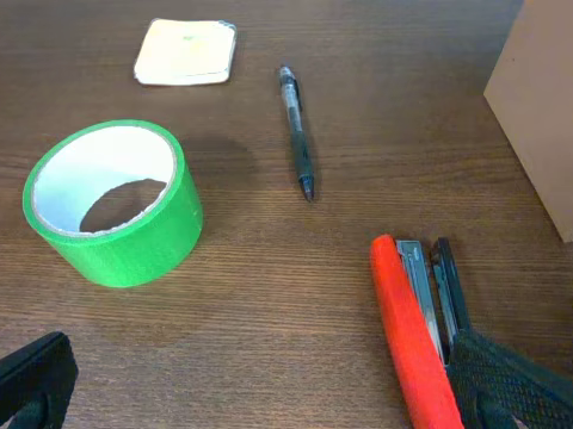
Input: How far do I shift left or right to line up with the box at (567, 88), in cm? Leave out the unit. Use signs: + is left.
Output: -16.5
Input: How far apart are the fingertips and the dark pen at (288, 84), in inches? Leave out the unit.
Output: 10.2
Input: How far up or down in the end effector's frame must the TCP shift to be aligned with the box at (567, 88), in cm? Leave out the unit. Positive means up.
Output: +4.2
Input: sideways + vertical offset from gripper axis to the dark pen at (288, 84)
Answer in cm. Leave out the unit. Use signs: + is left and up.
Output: [-1.7, +3.0]
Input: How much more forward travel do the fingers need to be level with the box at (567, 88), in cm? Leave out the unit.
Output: 14.9
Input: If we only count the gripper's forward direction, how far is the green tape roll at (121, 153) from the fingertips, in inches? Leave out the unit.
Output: 6.6
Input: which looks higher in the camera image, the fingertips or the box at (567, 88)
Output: the box at (567, 88)
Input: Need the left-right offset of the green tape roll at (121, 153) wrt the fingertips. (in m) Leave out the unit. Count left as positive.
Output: +0.092
